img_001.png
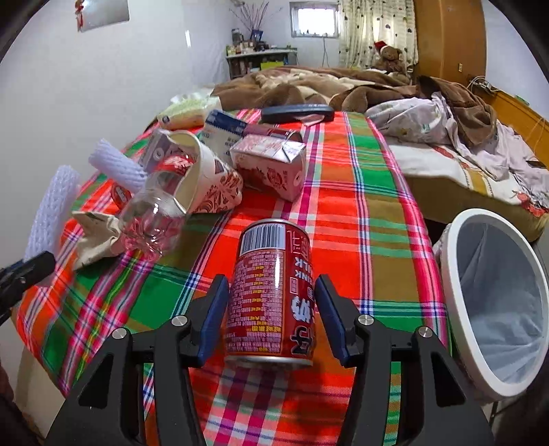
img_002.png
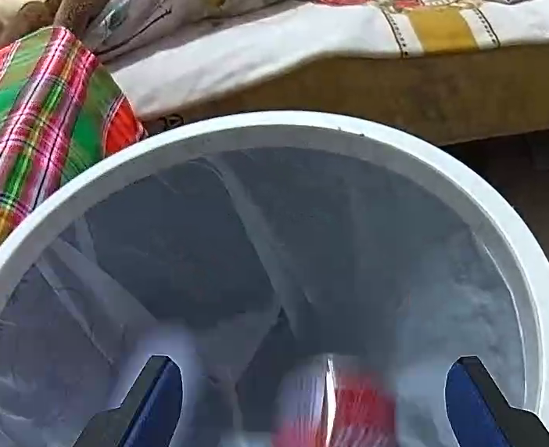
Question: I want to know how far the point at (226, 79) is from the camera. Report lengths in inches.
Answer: 22.3 inches

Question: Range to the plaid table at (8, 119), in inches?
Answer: 12.8 inches

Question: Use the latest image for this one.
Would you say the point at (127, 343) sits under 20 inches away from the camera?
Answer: Yep

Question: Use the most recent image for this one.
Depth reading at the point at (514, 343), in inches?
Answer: 5.8 inches

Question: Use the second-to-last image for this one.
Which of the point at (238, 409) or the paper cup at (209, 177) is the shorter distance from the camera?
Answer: The point at (238, 409)

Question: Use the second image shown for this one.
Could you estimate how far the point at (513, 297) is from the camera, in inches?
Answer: 6.1 inches

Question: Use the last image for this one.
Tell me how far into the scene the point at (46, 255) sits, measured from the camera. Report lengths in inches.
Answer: 8.6 inches

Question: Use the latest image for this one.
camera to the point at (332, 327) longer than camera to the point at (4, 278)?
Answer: Yep

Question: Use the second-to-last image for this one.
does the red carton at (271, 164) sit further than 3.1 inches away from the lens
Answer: Yep

